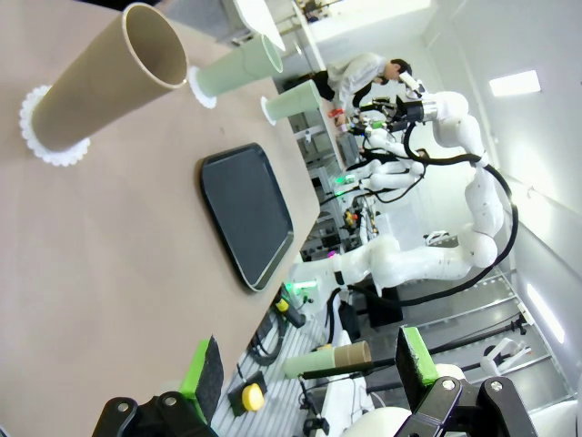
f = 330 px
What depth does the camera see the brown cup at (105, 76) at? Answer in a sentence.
The camera is separated from the brown cup at (105, 76) by 20.8 cm.
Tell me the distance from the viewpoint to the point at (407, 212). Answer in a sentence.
Measured from the camera, the point at (407, 212) is 258.8 cm away.
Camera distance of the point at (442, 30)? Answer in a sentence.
The camera is separated from the point at (442, 30) by 372.4 cm.
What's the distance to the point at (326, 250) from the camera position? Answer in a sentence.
The range from the camera to the point at (326, 250) is 278.6 cm.
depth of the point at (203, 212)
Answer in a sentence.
The distance from the camera to the point at (203, 212) comes out to 52.0 cm.
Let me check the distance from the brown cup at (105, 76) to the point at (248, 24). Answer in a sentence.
The distance separating the brown cup at (105, 76) and the point at (248, 24) is roughly 115.0 cm.
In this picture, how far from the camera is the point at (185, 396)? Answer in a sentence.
Relative to the camera, the point at (185, 396) sits at a depth of 9.4 cm.
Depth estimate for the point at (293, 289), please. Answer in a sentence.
From the viewpoint of this photo, the point at (293, 289) is 108.6 cm away.
